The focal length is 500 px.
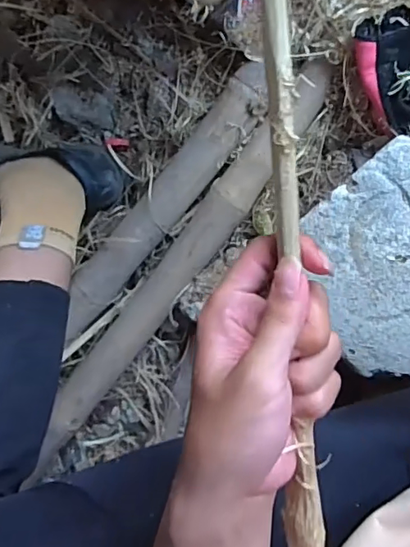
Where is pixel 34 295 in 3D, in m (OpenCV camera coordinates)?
(-0.160, 0.016, 0.528)

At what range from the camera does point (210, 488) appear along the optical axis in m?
0.25

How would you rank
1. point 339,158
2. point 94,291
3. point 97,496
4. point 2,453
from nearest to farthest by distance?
point 97,496 < point 2,453 < point 339,158 < point 94,291

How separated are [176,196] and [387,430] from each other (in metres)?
0.34

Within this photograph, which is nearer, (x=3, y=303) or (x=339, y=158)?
(x=3, y=303)

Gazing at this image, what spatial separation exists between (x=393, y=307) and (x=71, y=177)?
1.273 feet

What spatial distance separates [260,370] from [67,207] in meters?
0.42

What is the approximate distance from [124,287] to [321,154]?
0.29 meters

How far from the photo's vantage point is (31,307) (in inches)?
20.34

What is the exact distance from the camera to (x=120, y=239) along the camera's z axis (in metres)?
0.61

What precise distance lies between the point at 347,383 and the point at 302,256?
31.1 cm

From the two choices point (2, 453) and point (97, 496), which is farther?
point (2, 453)

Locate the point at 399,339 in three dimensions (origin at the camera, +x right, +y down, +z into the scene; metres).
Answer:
(0.191, 0.063, 0.484)

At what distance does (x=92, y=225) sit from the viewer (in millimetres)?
659

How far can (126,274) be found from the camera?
633 millimetres

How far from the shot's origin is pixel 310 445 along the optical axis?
280 mm

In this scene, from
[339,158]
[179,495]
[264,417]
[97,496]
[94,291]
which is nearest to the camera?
[264,417]

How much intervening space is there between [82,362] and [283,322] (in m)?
0.47

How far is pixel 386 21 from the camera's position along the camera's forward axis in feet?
1.53

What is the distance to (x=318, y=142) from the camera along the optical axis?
0.56 metres

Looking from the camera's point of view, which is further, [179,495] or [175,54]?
[175,54]

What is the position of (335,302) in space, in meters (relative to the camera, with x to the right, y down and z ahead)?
(0.130, 0.026, 0.491)

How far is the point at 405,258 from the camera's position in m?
0.47
